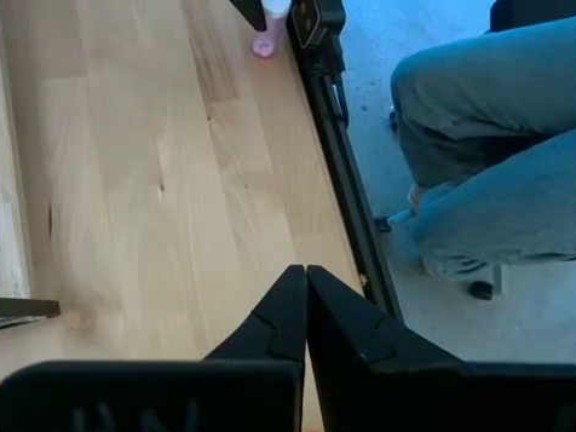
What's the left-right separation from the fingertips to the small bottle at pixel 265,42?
1.3 cm to the left.
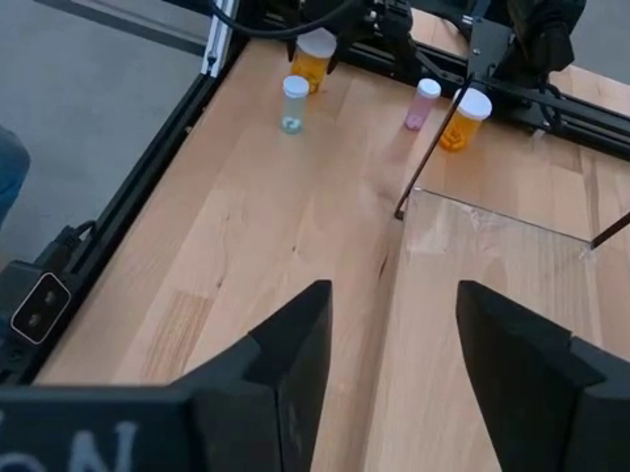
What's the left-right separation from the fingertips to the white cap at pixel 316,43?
5.4 cm to the left.
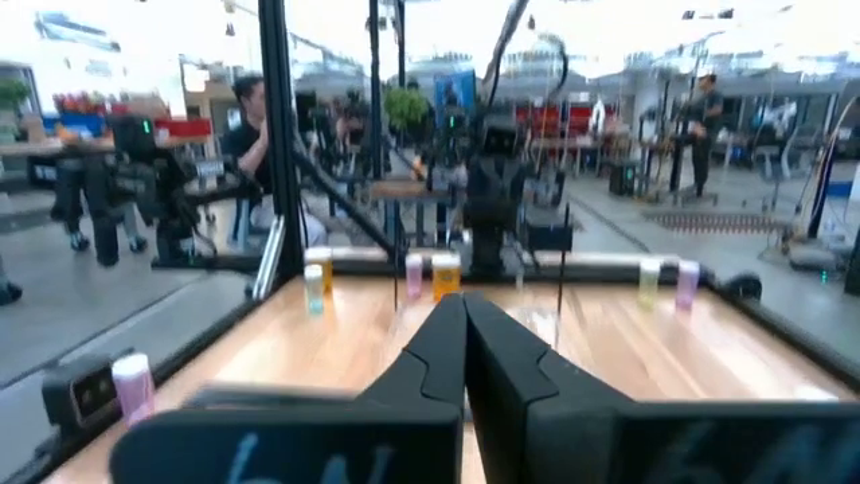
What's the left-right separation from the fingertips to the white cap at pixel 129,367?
27.9 cm to the left.
